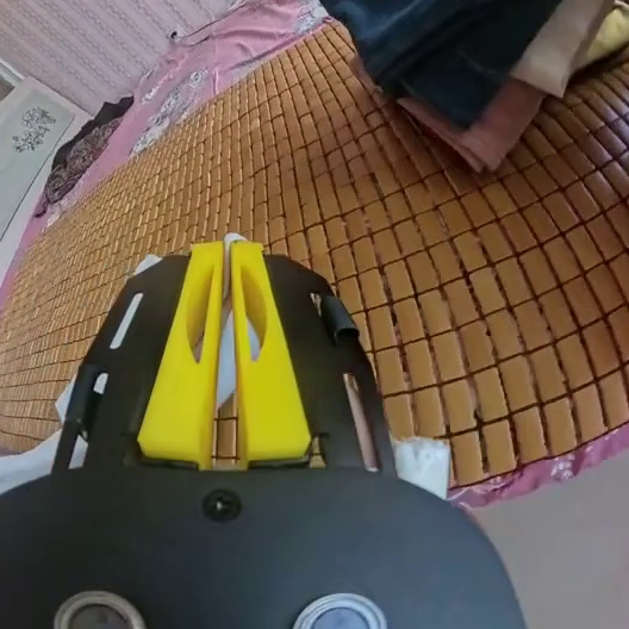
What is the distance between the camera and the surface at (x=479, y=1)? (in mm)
Looks like 151 millimeters.

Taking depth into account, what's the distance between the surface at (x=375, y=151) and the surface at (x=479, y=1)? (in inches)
Just about 9 inches.

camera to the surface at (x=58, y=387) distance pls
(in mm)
I'd estimate 476 millimeters.

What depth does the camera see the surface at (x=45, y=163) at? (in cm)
Somewhere near 120 centimeters.

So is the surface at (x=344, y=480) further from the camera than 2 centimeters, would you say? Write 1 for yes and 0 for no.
1

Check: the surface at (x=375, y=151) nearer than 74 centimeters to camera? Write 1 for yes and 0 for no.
1

